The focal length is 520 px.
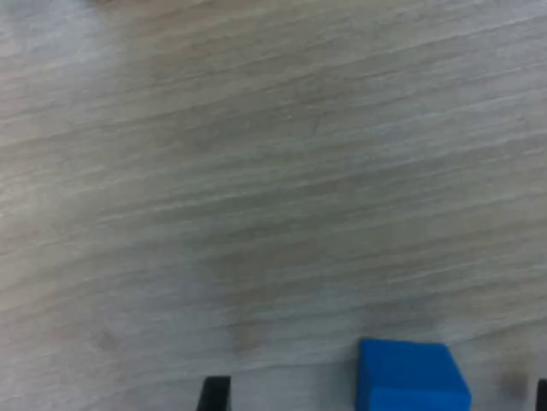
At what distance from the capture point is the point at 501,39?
0.442ft

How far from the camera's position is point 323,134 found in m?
0.144

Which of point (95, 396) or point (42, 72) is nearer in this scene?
point (42, 72)

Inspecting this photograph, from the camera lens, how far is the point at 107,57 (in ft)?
0.473

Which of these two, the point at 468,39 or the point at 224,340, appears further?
the point at 224,340

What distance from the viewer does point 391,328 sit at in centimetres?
15.7

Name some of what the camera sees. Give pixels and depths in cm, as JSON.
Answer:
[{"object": "cube", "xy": [412, 378], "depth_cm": 13.7}]

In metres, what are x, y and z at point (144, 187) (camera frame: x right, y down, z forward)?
(-0.037, -0.006, 0.152)

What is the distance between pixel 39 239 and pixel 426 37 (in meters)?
0.124

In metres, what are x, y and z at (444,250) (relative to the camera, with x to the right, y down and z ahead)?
(0.049, 0.012, 0.149)

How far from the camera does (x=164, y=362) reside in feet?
0.544

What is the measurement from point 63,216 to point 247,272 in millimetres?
57

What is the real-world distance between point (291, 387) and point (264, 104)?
87 millimetres

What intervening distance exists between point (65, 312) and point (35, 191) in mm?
39

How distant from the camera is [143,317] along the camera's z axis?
16.3 centimetres

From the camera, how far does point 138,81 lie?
5.72 inches

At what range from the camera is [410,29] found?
0.446ft
